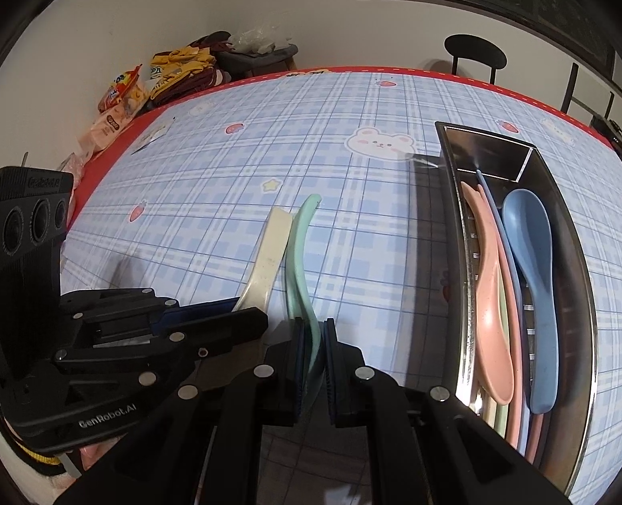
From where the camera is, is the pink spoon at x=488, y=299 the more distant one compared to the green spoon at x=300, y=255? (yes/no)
no
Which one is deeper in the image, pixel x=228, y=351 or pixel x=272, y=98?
pixel x=272, y=98
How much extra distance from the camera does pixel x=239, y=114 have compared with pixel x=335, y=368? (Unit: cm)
22.7 cm
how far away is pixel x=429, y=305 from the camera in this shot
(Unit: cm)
12.7 cm
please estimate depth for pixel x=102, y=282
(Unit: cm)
19.2 cm
